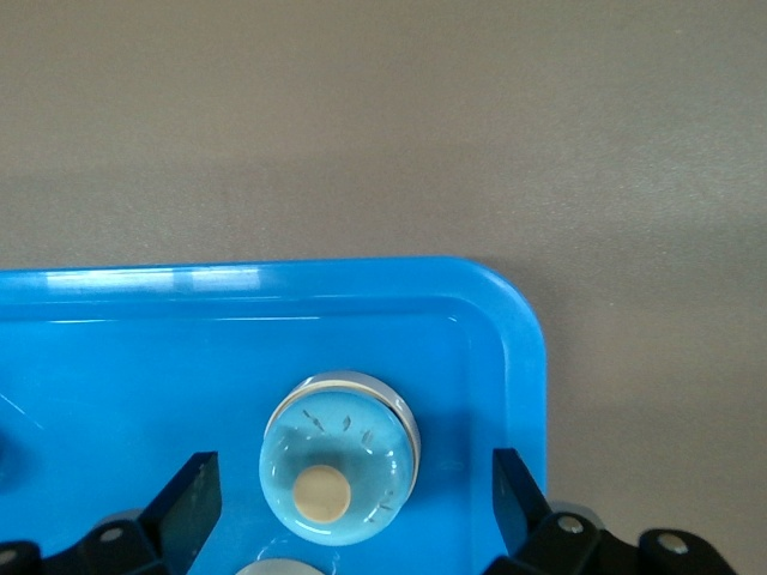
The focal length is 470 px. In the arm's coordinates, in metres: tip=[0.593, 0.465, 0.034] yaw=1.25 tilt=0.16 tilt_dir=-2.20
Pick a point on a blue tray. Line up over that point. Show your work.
Blue tray: pixel (517, 347)
Spot straight below the gripper: (355, 458)
Error right in the picture ~ 0.055 m
Error up in the picture ~ 0.039 m
Picture right, in the arm's axes = (cos(yaw), sin(yaw)) = (cos(1.25), sin(1.25)) = (0.315, 0.949)
Picture up, in the arm's axes = (-sin(yaw), cos(yaw)) = (-0.949, 0.315)
Move = error right * picture right + error up * picture up = 0.055 * (0.315, 0.949) + 0.039 * (-0.949, 0.315) = (-0.020, 0.064) m
Goal = tip + move = (0.593, 0.465) + (-0.020, 0.064) = (0.573, 0.529) m
Length of the move = sqrt((-0.020)**2 + 0.064**2) = 0.067 m
Lined up already (within 0.02 m)? 0.067 >= 0.02, so no
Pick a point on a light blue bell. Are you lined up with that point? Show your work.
Light blue bell: pixel (340, 461)
Spot straight below the gripper: (355, 458)
Error right in the picture ~ -0.003 m
Error up in the picture ~ 0.001 m
Picture right, in the arm's axes = (cos(yaw), sin(yaw)) = (cos(1.25), sin(1.25)) = (0.315, 0.949)
Picture up, in the arm's axes = (-sin(yaw), cos(yaw)) = (-0.949, 0.315)
Move = error right * picture right + error up * picture up = -0.003 * (0.315, 0.949) + 0.001 * (-0.949, 0.315) = (-0.002, -0.003) m
Goal = tip + move = (0.593, 0.465) + (-0.002, -0.003) = (0.591, 0.462) m
Length of the move = sqrt((-0.002)**2 + (-0.003)**2) = 0.004 m
Lined up (within 0.02 m)? 0.004 < 0.02, so yes
